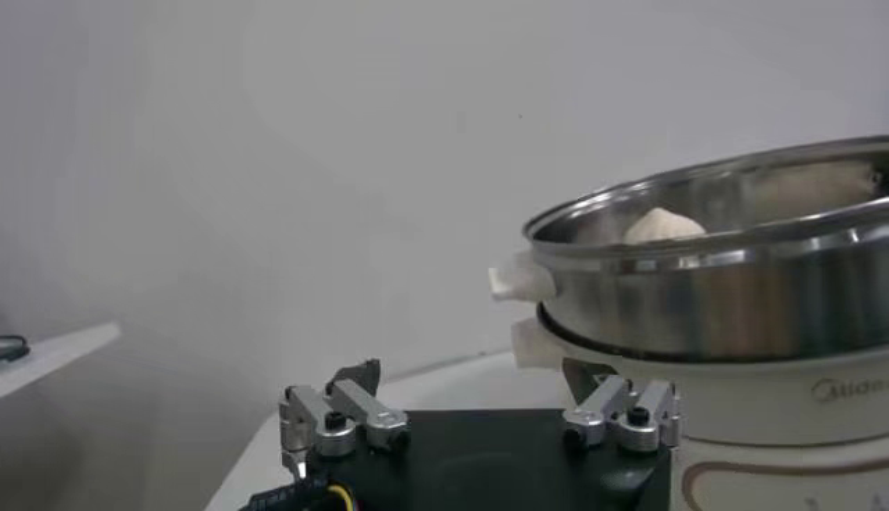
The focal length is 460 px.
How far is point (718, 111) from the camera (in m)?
0.64
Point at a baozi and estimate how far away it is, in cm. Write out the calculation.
Location: (666, 224)
Opposite edges: (629, 227), (692, 219)
Size in the image = sqrt((692 - 629)**2 + (227 - 219)**2) = 64 px
True size ~ 5.4 cm
Depth = focal length * true size / size in the image = 460 * 5.4 / 64 = 38.8 cm
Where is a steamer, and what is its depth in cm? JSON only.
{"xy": [723, 297], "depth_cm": 23.8}
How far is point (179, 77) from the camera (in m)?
0.60
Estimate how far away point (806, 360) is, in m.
0.23
